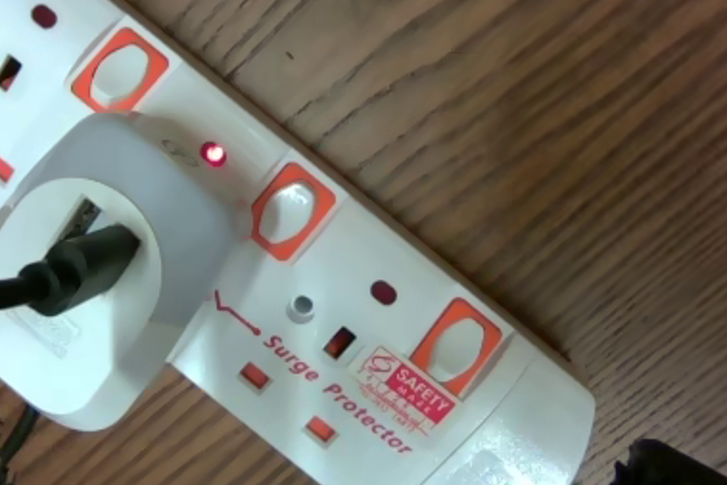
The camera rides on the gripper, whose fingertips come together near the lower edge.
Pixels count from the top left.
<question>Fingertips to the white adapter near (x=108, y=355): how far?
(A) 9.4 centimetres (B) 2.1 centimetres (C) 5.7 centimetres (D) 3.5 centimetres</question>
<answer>(C)</answer>
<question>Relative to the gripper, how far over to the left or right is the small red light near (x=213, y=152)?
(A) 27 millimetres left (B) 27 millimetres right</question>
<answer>(A)</answer>
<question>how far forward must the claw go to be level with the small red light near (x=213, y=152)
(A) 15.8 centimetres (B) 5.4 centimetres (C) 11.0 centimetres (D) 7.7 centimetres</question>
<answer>(D)</answer>
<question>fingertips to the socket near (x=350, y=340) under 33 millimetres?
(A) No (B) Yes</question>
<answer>(A)</answer>
